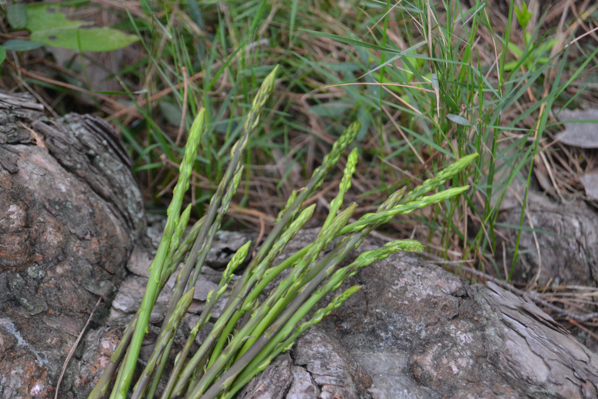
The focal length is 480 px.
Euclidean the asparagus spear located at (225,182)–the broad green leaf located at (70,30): 24 cm
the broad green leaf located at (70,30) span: 10 cm
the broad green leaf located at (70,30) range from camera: 40 cm
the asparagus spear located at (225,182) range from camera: 28 cm
